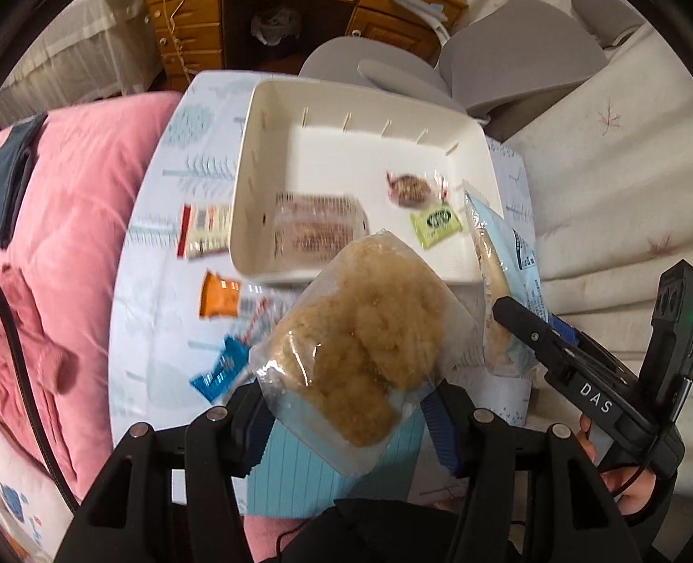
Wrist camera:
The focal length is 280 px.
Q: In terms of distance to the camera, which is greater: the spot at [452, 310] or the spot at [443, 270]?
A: the spot at [443, 270]
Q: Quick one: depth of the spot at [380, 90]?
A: 41.4 cm
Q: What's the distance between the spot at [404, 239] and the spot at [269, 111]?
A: 25.4 cm
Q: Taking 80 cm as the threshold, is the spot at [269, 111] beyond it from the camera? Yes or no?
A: no
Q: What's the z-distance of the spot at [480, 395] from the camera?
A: 37.3 cm
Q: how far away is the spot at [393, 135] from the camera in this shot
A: 38.7 cm
